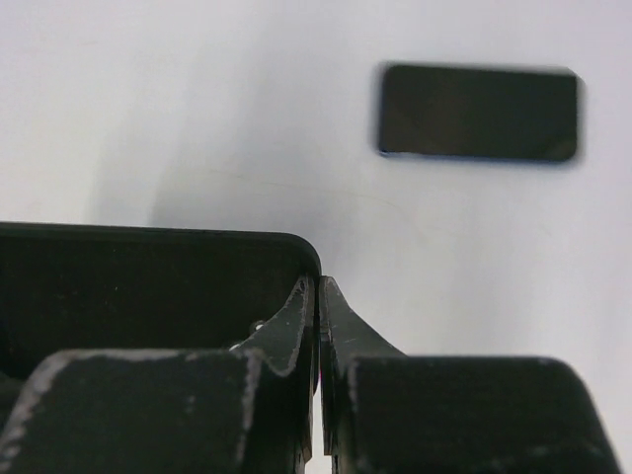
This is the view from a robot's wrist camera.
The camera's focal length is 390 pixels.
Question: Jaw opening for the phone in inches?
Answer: 2.6 inches

